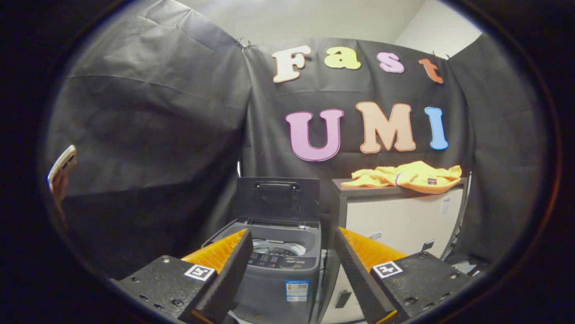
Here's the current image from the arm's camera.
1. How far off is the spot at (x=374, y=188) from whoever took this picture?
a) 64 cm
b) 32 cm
b
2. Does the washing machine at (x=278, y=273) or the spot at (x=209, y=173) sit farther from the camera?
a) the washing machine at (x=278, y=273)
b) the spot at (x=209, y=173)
b
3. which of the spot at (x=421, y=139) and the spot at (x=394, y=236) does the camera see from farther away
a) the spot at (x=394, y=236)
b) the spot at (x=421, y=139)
b
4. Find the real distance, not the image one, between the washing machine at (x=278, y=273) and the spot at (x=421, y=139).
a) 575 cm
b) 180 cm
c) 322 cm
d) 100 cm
d
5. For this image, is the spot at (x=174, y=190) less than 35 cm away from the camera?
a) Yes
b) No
b
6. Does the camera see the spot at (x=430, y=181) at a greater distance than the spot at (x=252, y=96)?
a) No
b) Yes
a
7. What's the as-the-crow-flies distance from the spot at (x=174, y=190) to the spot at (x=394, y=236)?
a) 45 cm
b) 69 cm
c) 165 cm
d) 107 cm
b
